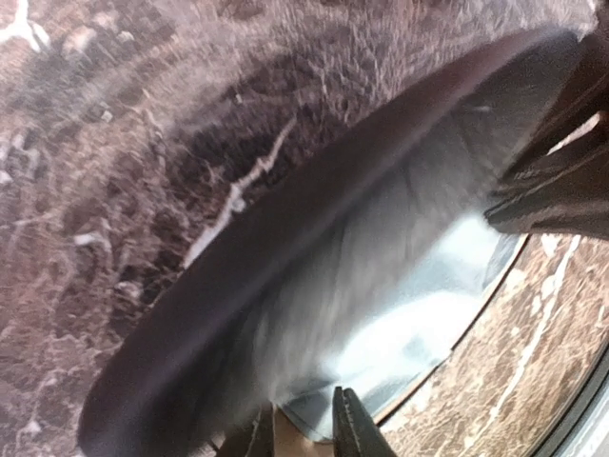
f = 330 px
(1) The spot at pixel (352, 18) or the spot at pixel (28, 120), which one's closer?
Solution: The spot at pixel (28, 120) is the nearer one.
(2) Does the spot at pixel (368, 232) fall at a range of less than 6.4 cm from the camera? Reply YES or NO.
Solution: NO
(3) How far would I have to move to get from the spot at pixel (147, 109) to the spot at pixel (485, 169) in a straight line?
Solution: My estimate is 12.9 cm.
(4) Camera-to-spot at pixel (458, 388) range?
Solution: Roughly 13.0 cm from the viewpoint.
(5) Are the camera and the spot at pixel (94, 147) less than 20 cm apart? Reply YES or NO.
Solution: YES
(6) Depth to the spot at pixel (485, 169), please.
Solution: That's 10.9 cm.
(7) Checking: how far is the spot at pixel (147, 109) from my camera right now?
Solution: Roughly 10.6 cm.
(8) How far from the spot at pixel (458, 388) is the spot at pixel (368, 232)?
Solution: Estimated: 9.4 cm.
